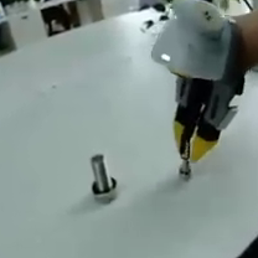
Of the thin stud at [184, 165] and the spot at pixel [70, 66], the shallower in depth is the thin stud at [184, 165].
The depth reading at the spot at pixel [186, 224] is 31.5 cm.
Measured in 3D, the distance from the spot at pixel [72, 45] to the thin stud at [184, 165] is 80.3 cm.
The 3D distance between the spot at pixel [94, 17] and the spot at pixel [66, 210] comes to 354.6 cm.
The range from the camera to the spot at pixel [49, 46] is 107.0 cm.
